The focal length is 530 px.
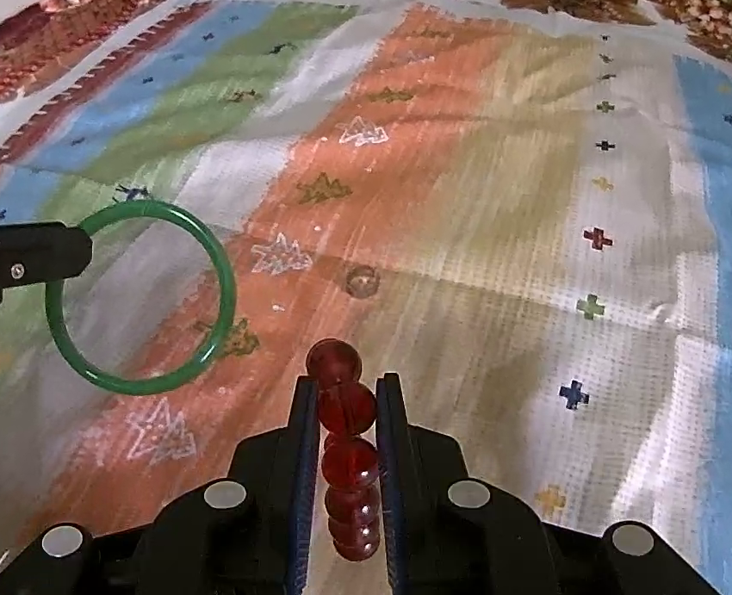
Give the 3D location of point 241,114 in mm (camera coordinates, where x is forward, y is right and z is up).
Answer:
(443, -111, 162)

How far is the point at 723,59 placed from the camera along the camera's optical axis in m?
0.48

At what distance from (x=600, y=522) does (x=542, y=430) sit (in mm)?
54

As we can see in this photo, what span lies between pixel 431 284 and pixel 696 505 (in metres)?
0.19

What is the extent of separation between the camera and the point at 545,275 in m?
0.30

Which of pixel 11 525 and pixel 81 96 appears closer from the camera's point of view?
pixel 11 525

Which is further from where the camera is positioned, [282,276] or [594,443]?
[282,276]

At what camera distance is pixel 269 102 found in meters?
0.45

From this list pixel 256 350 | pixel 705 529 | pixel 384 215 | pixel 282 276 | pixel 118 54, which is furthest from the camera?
pixel 118 54

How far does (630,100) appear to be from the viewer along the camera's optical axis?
418mm

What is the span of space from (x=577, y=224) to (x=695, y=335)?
107 mm

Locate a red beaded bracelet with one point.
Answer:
(350, 464)

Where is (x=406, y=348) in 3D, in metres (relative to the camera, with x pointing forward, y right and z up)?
(0.281, 0.021, -0.027)

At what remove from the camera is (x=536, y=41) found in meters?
0.50

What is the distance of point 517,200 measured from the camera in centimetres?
34.5

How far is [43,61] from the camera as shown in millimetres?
586

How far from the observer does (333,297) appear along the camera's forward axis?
30.6cm

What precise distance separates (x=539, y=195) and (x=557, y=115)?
0.375 feet
